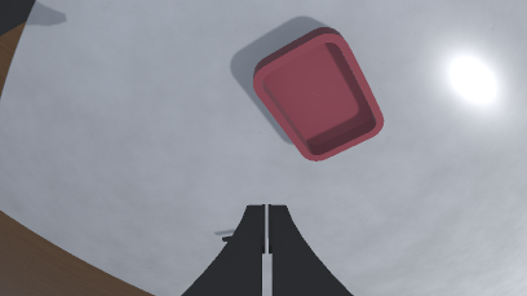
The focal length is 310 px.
Prompt: sideways offset the tray at (318, 95) vs gripper
Response: 3.9 centimetres to the right

Prompt: How big is the sideways gap from the hand to the spot at (296, 27), and which way?
Response: 2.0 centimetres to the right

Prompt: In which direction and by how much should the end effector translate sideways to align with the spot at (351, 243)?
Response: 10.2 centimetres to the right

